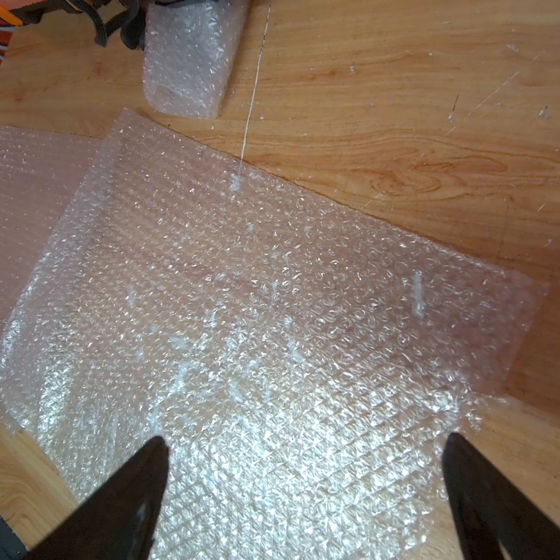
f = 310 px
**How much higher or lower than the tool line is the bubble wrap located at (x=193, y=31), as seen by the wrist camera? No need to be exact. Answer in a sentence.**
In the gripper frame, the vertical correction needed to align with the bubble wrap located at (x=193, y=31) is 6 inches up.

**The bubble wrap located at (x=193, y=31) is on the left or the right of the end effector? Answer in a sentence.**
To center on the bubble wrap located at (x=193, y=31), the arm must translate left.

**Along the viewing direction, how far away is the bubble wrap located at (x=193, y=31)? No need to be exact. Answer in a sentence.**
The z-distance from the camera to the bubble wrap located at (x=193, y=31) is 11 inches.

